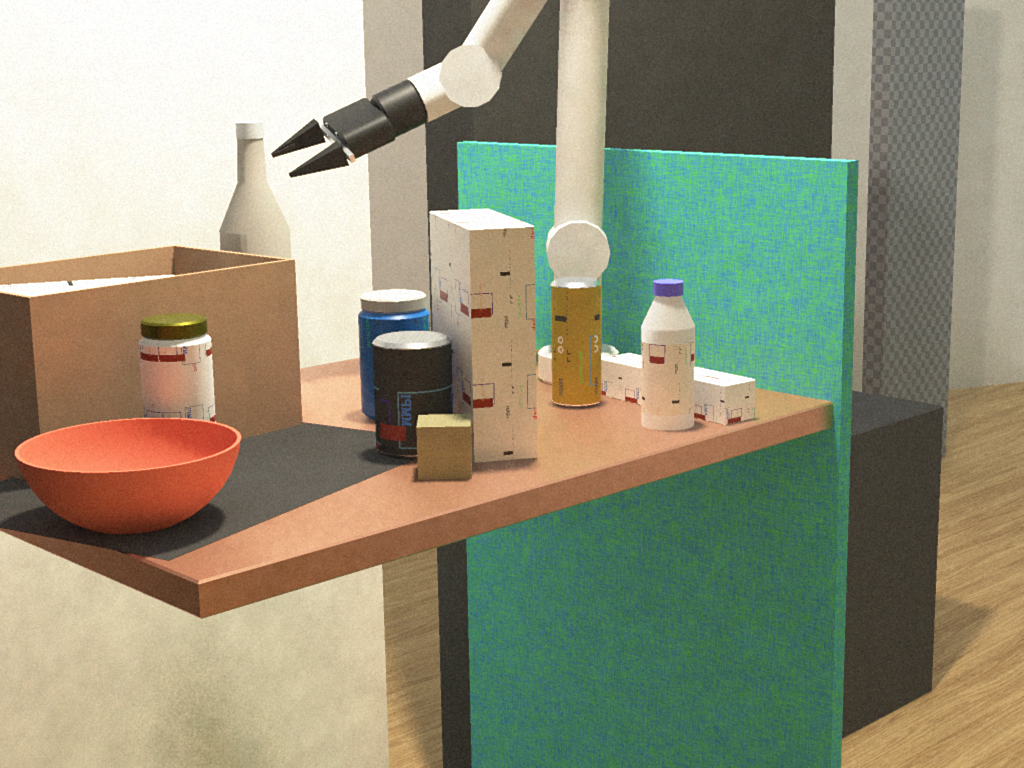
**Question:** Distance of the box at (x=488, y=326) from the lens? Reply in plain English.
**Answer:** It's about 1.45 meters away.

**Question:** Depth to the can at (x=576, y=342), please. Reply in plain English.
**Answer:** Its depth is about 1.67 meters.

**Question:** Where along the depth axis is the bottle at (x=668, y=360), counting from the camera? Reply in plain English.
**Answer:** Somewhere near 1.57 meters.

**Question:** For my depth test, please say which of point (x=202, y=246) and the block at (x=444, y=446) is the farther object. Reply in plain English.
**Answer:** Looks like point (x=202, y=246).

